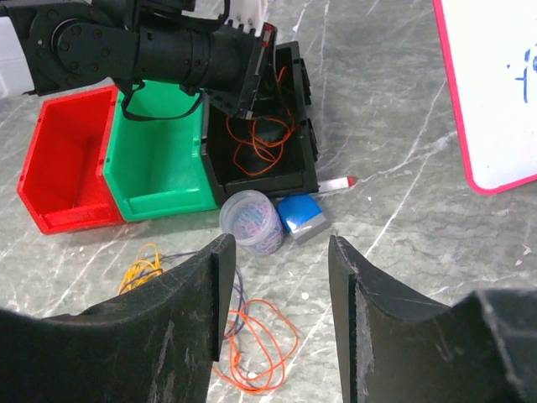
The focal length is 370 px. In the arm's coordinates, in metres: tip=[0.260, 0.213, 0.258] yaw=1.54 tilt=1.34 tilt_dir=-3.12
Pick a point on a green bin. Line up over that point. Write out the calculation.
Green bin: pixel (153, 170)
Where the gripper would land: (346, 326)
Gap right in the picture ≈ -0.252 m
Gap up in the picture ≈ 0.209 m
Picture right, in the arm's axes = (cos(yaw), sin(yaw)) = (cos(1.54), sin(1.54)) = (0.031, 1.000)
Picture up, in the arm's axes = (-sin(yaw), cos(yaw)) = (-1.000, 0.031)
Move = gap right × picture right + gap up × picture up = -0.252 × (0.031, 1.000) + 0.209 × (-1.000, 0.031) = (-0.217, -0.246) m
New position = tip + move = (0.260, 0.213) + (-0.217, -0.246) = (0.043, -0.033) m
Length of the move = √((-0.217)² + (-0.246)²) = 0.328 m
Lined up to begin with (within 0.02 m)? 0.328 ≥ 0.02, so no
